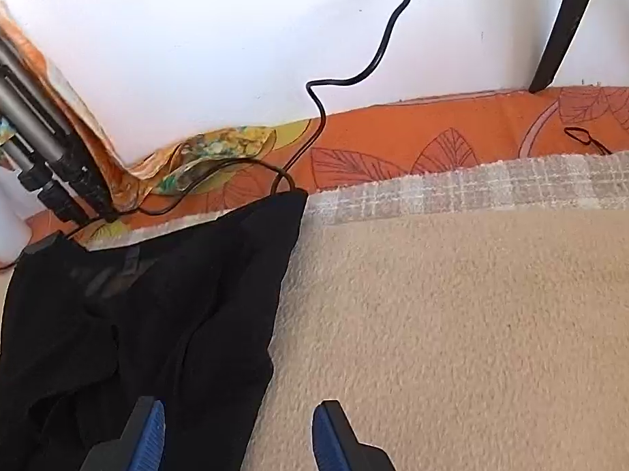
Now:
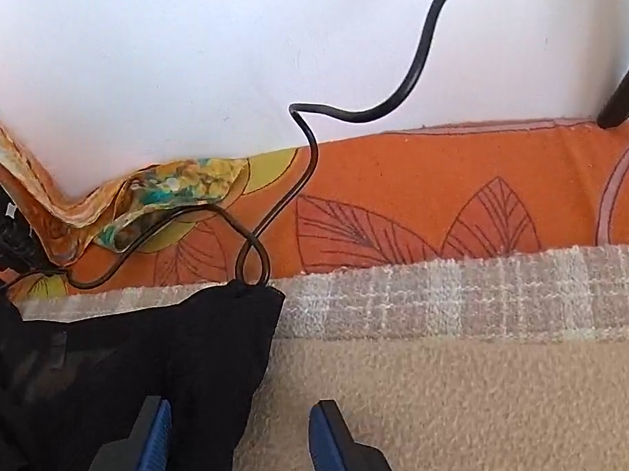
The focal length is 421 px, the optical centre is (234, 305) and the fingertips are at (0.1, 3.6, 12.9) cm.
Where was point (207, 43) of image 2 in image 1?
[246, 41]
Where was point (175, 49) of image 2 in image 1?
[222, 45]
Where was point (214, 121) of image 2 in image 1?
[249, 98]
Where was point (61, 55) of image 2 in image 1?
[137, 47]
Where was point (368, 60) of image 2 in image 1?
[357, 52]
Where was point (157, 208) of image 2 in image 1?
[209, 159]
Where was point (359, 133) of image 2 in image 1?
[355, 106]
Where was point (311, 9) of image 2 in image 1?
[317, 18]
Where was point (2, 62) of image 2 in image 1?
[88, 50]
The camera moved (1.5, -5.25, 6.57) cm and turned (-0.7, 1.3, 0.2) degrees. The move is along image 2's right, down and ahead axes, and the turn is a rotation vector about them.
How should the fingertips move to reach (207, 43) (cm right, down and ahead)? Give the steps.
In image 1: (246, 41)
Lens distortion: too large to triangulate
Depth by eye ≈ 16.4 cm
Right of the camera ≈ -1.2 cm
Down from the camera ≈ -11.9 cm
From the fingertips = (right, down, depth) − fingertips = (-1.2, -11.9, 16.4) − (0.1, 3.6, 12.9) = (-1.3, -15.5, 3.5) cm
Between the fingers? no
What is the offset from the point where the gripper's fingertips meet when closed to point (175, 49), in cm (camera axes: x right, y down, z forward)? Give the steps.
In image 1: (222, 45)
Lens distortion: too large to triangulate
Depth by eye ≈ 16.9 cm
Right of the camera ≈ -2.7 cm
Down from the camera ≈ -12.0 cm
From the fingertips = (right, down, depth) − fingertips = (-2.7, -12.0, 16.9) − (0.1, 3.6, 12.9) = (-2.8, -15.6, 4.0) cm
Between the fingers? no
